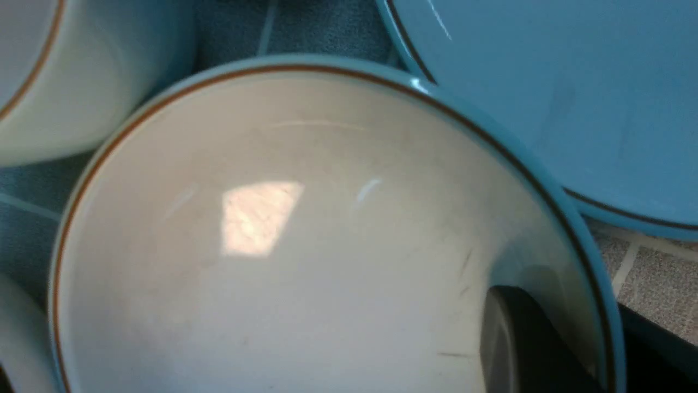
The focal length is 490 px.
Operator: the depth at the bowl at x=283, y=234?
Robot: Approx. 0.13 metres
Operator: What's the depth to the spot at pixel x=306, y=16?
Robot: Approx. 0.13 metres
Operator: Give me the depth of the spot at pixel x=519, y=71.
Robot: Approx. 0.12 metres
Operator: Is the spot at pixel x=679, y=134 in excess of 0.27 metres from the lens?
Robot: No
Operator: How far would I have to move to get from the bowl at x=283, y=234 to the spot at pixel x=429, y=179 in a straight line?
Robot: Approx. 0.04 metres
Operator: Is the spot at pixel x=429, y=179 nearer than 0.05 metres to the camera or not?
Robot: No
